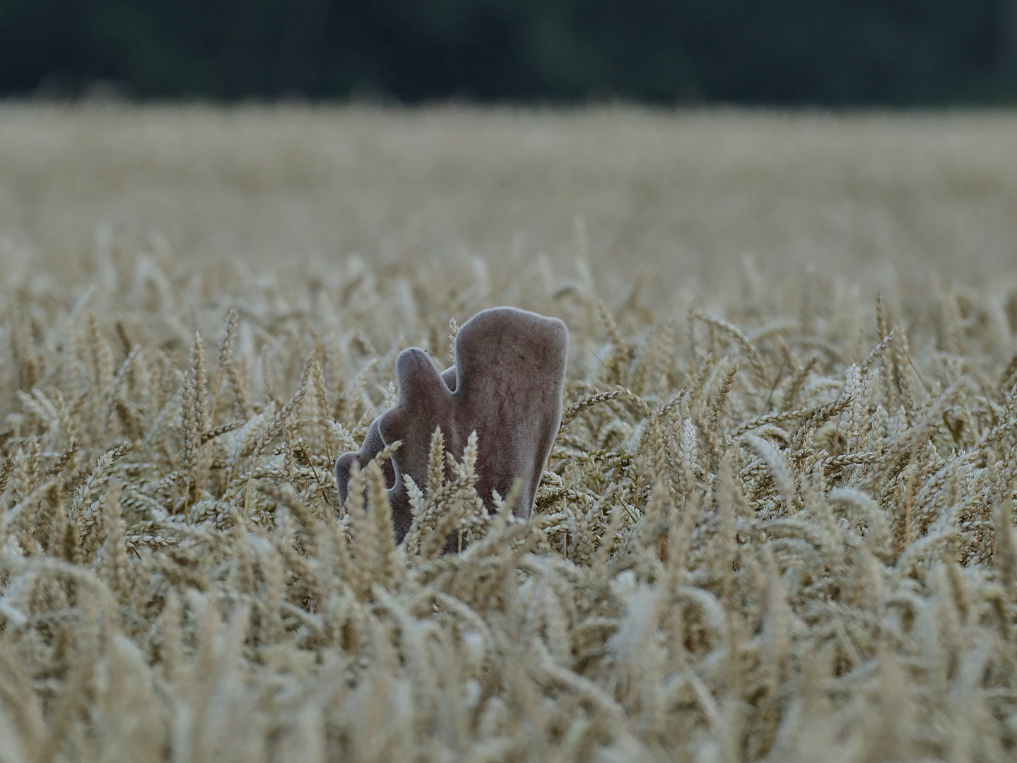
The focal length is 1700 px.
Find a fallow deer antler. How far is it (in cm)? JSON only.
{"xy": [474, 403], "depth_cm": 147.0}
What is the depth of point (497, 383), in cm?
146.4
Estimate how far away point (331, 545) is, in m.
1.355
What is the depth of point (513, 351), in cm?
145.6
